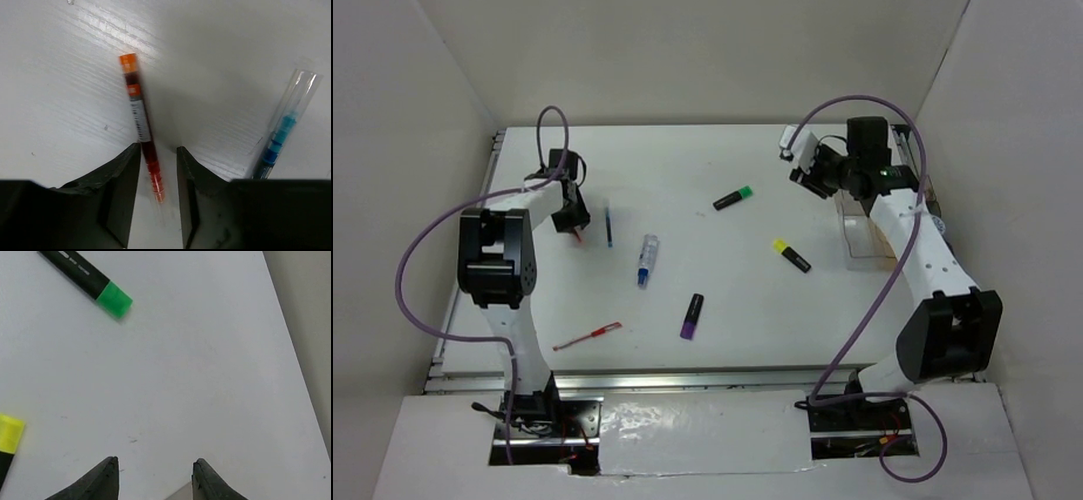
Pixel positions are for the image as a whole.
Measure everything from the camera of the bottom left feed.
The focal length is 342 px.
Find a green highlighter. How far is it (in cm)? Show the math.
Pixel: (84, 275)
Edges: (77, 284), (93, 266)
Size in the image = sqrt((93 - 77)**2 + (284 - 266)**2) = 24 px
Physical size ~ 2.5 cm
Depth = focal length * physical size / size in the image = 342 * 2.5 / 24 = 35.6 cm
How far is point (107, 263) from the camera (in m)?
0.37
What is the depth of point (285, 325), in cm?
50.5
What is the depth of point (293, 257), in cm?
45.4
